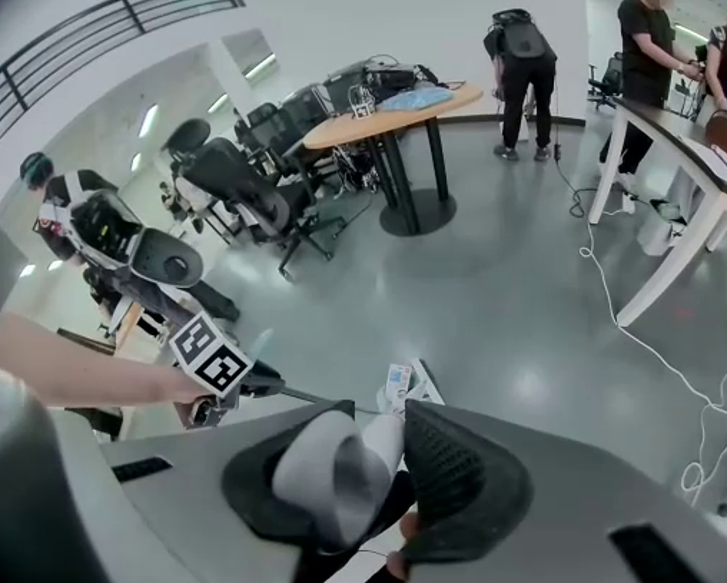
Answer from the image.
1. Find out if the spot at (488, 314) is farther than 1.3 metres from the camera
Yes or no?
no
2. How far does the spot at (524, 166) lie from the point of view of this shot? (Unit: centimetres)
146.0 centimetres
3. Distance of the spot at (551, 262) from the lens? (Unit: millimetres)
943 millimetres
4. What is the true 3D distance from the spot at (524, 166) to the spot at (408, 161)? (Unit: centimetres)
119.1 centimetres
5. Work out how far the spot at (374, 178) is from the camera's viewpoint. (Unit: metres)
1.970 metres
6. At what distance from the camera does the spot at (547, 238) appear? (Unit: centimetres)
103.0 centimetres
